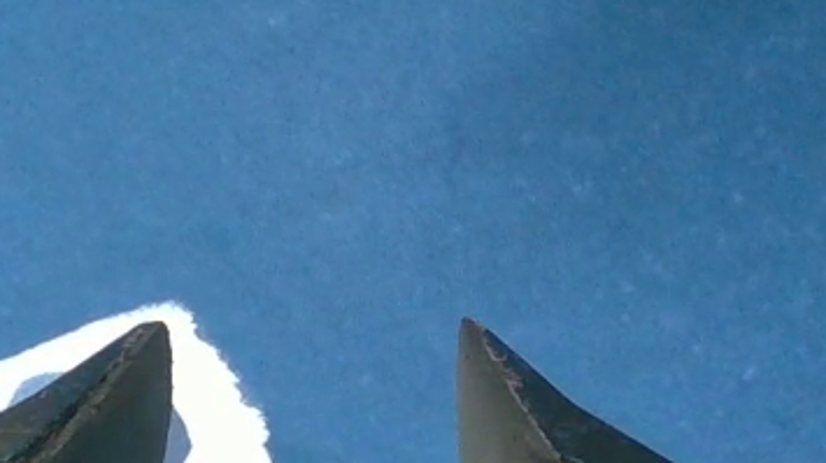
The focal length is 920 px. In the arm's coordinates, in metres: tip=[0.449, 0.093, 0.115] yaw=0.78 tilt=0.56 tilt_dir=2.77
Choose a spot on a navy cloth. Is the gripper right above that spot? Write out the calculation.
Navy cloth: pixel (615, 19)
Going straight down, the gripper lands at: (420, 172)
Error right in the picture ~ 0.045 m
Error up in the picture ~ 0.041 m
Picture right, in the arm's axes = (cos(yaw), sin(yaw)) = (cos(0.78), sin(0.78)) = (0.711, 0.703)
Picture up, in the arm's axes = (-sin(yaw), cos(yaw)) = (-0.703, 0.711)
Move = error right * picture right + error up * picture up = 0.045 * (0.711, 0.703) + 0.041 * (-0.703, 0.711) = (0.003, 0.061) m
New position = tip + move = (0.449, 0.093) + (0.003, 0.061) = (0.452, 0.154) m
Length of the move = sqrt(0.003**2 + 0.061**2) = 0.061 m
Lined up (within 0.02 m)? 0.061 >= 0.02, so no
